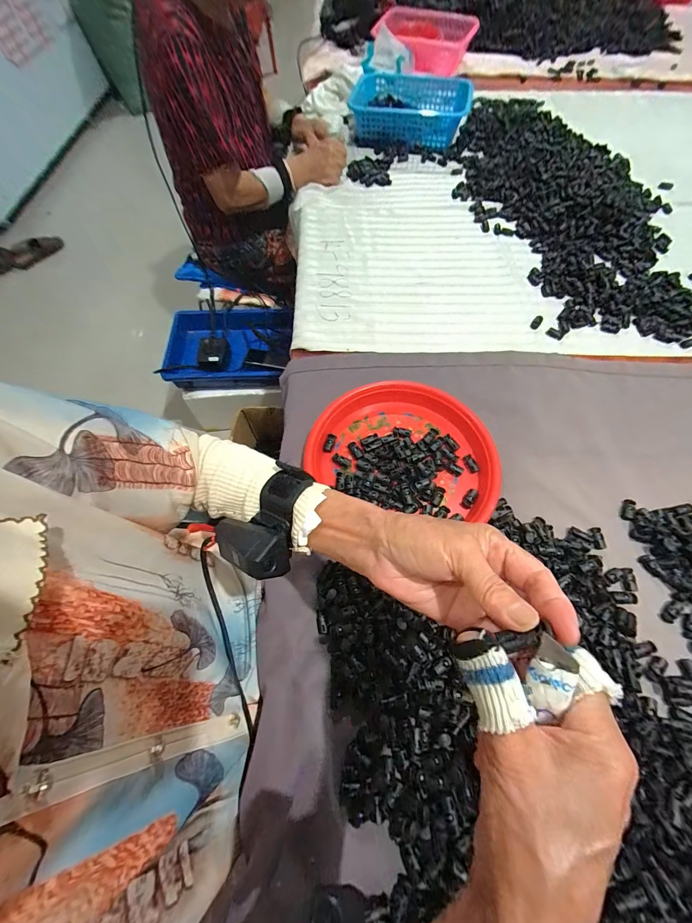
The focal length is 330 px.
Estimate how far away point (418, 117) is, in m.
0.850
